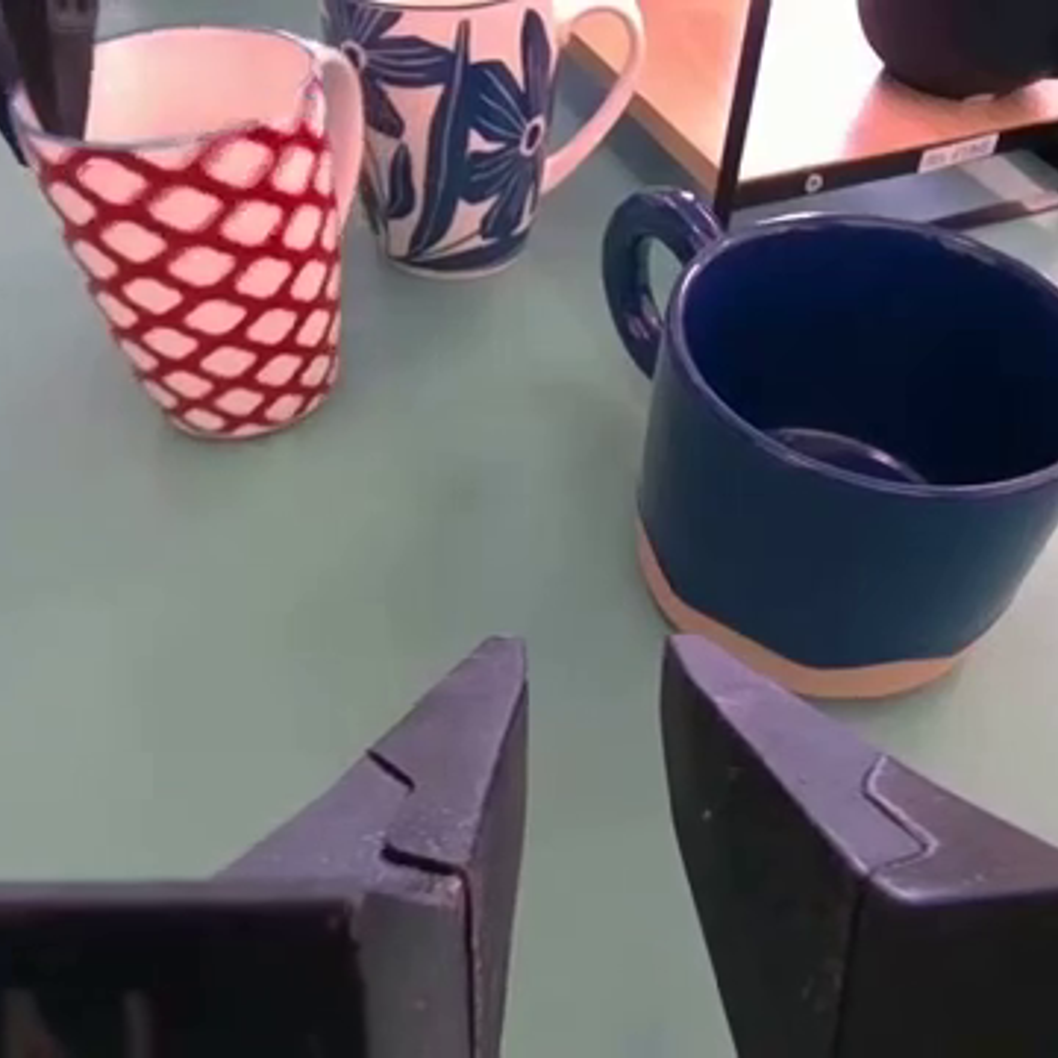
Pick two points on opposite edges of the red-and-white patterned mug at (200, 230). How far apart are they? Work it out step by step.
Physical size: about 8.4 cm
Opposite edges: (90, 283), (358, 156)
Apparent size = sqrt((358 - 90)^2 + (283 - 156)^2) = 297 px
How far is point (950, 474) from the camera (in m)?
0.285
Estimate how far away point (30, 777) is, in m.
0.236
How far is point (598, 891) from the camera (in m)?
0.220
